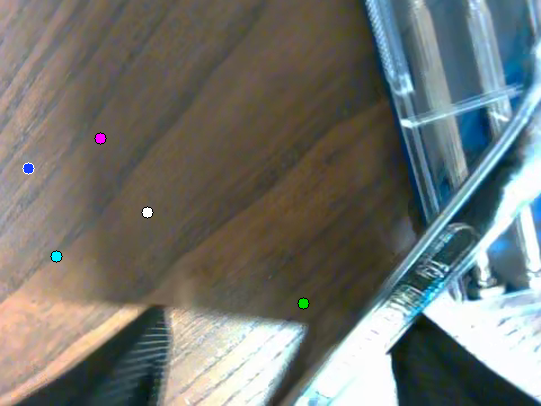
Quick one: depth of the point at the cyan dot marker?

0.109 m

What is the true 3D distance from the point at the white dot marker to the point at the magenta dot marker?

0.024 m

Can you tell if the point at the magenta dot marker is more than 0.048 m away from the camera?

Yes

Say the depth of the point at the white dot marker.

0.101 m

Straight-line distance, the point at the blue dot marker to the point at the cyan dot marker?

0.027 m

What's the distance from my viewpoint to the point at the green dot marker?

0.102 m

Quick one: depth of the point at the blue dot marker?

0.103 m

